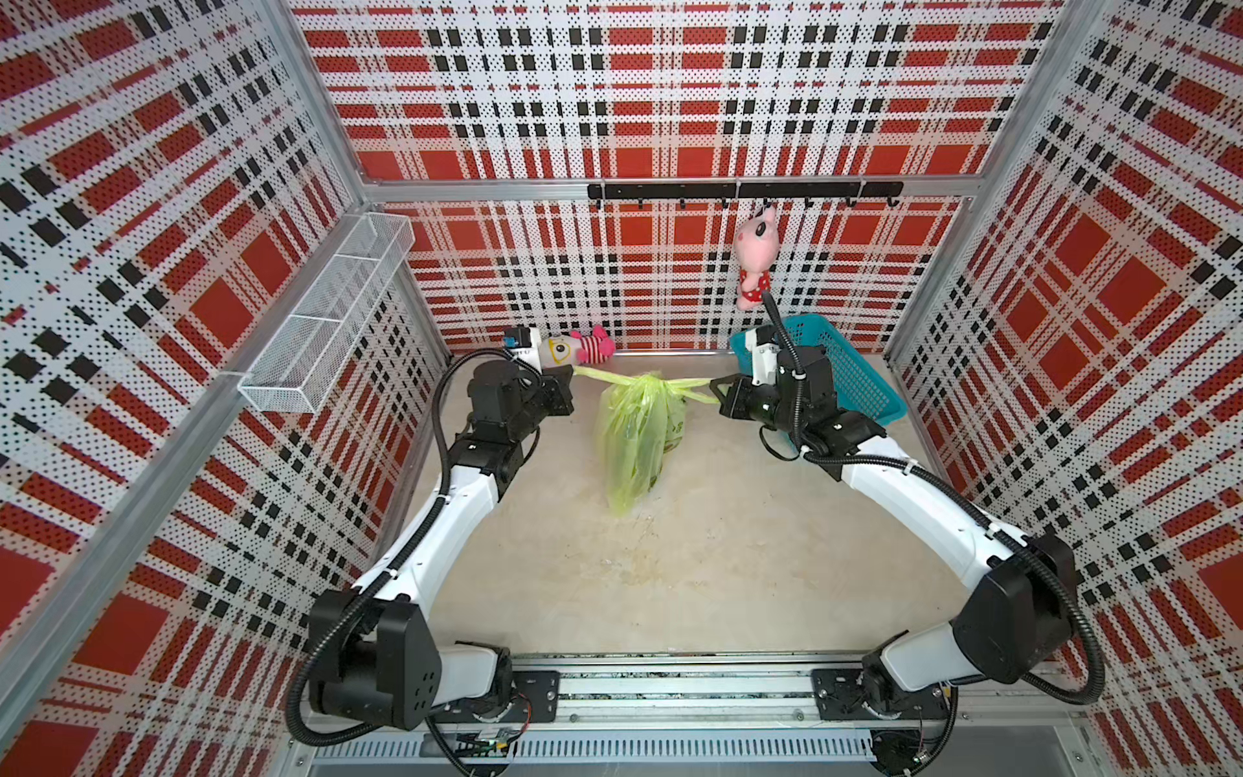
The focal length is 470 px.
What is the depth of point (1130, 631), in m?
0.663
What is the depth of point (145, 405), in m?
0.539
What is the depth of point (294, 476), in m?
0.755
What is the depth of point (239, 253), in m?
0.660
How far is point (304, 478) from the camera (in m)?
0.785
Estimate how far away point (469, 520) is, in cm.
53.8
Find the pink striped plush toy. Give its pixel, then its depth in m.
(594, 350), 1.166 m
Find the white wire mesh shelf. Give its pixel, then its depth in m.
(294, 373), 0.695 m
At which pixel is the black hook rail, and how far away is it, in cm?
(851, 193), 90.5 cm
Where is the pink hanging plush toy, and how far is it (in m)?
(756, 239), 0.929 m
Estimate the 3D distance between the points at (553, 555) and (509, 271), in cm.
63.5
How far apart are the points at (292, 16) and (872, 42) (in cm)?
89.5
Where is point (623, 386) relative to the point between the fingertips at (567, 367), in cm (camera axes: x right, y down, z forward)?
9.6, 3.3, 0.6
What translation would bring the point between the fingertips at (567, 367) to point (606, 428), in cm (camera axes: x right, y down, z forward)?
6.5, 10.7, 3.1
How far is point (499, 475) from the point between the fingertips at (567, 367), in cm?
27.0
